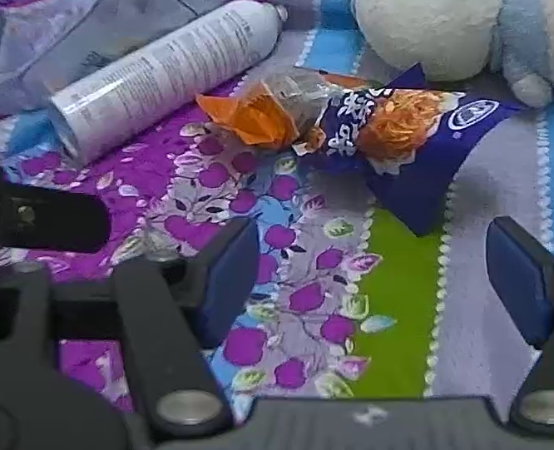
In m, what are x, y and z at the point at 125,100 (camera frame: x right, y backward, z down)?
(-0.113, -0.439, -0.087)

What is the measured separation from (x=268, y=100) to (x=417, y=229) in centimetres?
12.8

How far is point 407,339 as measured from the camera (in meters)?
0.296

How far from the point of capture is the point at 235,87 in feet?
1.618

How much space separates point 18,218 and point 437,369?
0.197 m

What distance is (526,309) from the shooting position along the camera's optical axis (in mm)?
101

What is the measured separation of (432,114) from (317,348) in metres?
0.140

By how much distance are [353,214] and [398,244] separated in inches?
1.56

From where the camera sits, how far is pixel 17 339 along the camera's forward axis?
0.076 meters

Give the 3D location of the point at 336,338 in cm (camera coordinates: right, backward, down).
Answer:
(2.8, -30.6, 5.7)

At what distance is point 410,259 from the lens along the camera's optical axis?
0.336 meters

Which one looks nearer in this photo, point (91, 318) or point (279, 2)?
point (91, 318)

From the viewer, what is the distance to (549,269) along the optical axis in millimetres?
96

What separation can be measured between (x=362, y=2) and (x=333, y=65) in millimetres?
65

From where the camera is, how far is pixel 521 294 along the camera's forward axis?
10.3cm

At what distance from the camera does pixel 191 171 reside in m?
0.421

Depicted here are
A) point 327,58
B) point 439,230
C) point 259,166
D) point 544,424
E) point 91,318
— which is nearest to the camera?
point 544,424

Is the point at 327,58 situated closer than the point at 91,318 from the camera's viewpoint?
No

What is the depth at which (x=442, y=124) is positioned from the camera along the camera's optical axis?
319mm

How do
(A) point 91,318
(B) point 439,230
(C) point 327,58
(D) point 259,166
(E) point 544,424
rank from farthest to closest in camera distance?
(C) point 327,58, (D) point 259,166, (B) point 439,230, (A) point 91,318, (E) point 544,424

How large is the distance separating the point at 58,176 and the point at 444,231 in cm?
27.9

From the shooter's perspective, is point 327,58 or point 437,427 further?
point 327,58

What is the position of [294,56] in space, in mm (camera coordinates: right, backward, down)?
(14, -509, -142)
